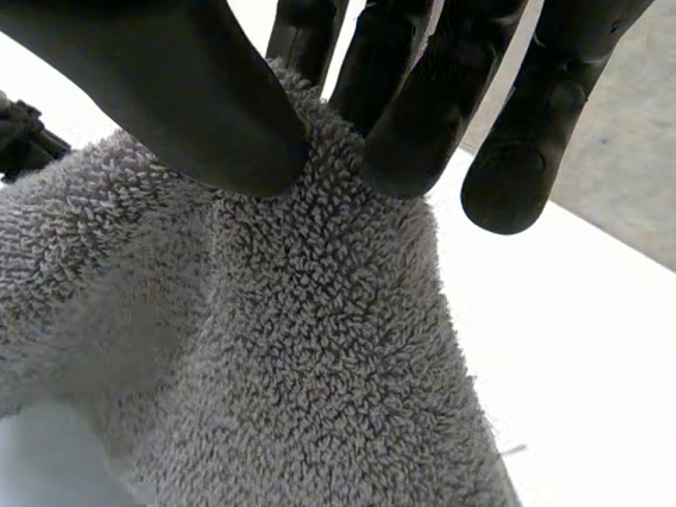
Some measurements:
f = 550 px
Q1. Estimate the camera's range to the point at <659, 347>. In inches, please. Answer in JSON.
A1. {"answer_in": 19.3}

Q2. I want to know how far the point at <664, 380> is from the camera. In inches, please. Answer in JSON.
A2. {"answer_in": 17.7}

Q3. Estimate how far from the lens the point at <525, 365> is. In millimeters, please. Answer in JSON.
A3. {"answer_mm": 435}

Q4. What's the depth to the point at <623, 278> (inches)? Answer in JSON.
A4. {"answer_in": 23.1}

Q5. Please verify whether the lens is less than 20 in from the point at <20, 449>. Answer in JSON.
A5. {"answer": true}

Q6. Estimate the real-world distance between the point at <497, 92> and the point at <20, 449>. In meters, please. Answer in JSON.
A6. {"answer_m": 0.710}

